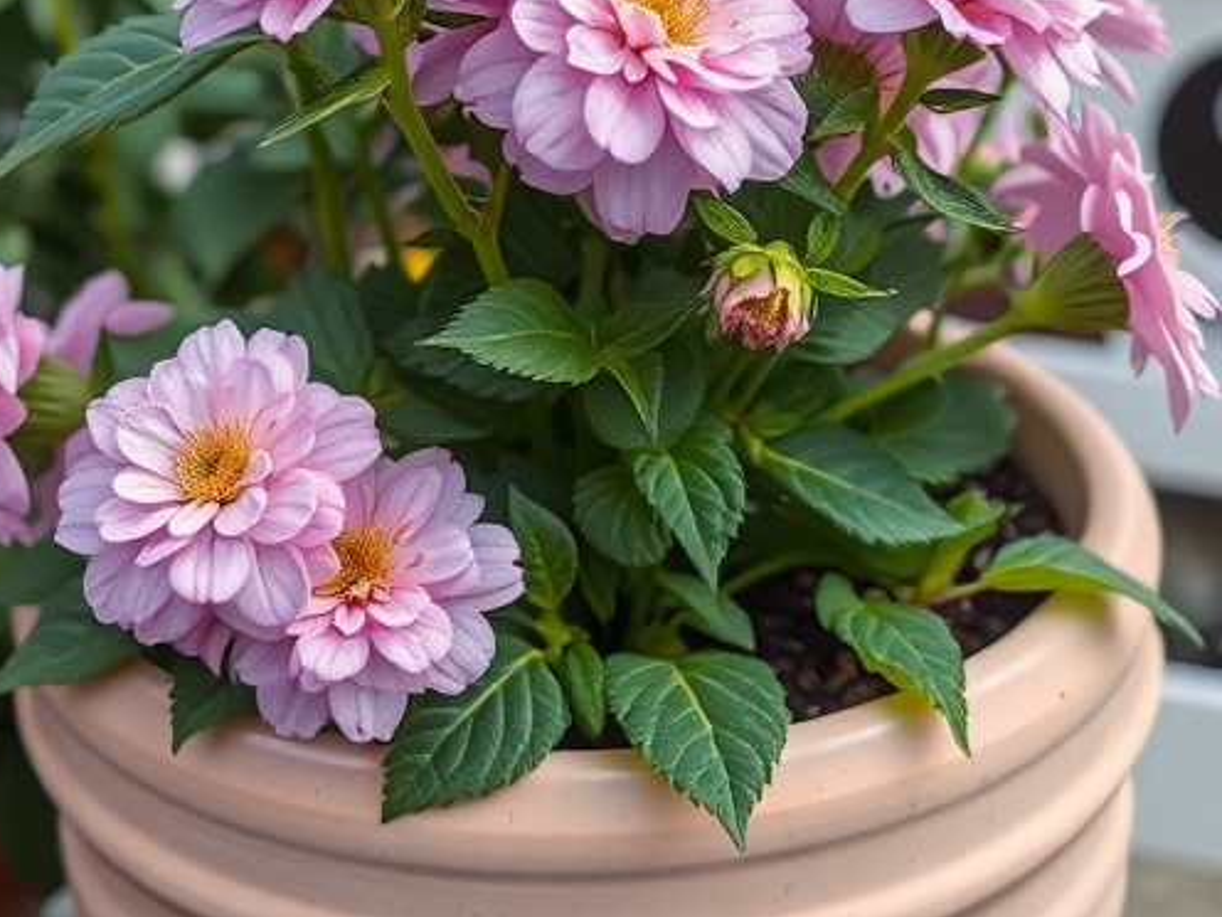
Estimate, in the real 3D scene, the distance from the pink flower cluster near <284, 536> to the pink petunia-like bloom near <641, 55>. Roughly is fine.
0.16m
In the real world, how long is the pink flower cluster near <284, 536>? Roughly is fine.
0.12m
How far is the pink flower cluster near <284, 536> from where the picture was taken? Roughly is fine.
0.91m
Give the depth of the green leaf near <114, 82> relative to the camera. Roughly is fine.
0.93m
